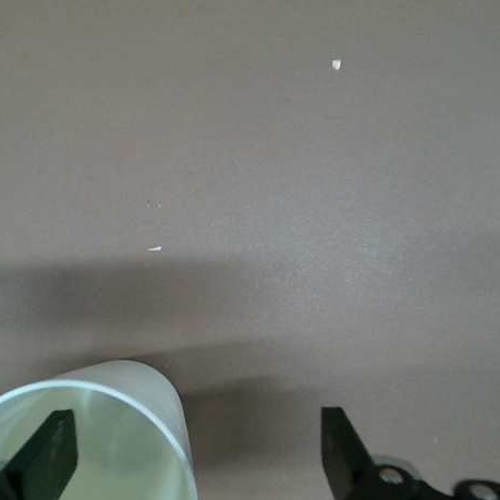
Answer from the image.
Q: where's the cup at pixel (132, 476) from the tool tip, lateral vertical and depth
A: 3.2 cm to the left, 4.3 cm down, 2.6 cm forward
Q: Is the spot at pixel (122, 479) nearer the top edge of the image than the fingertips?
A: no
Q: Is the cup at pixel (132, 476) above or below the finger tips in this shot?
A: below
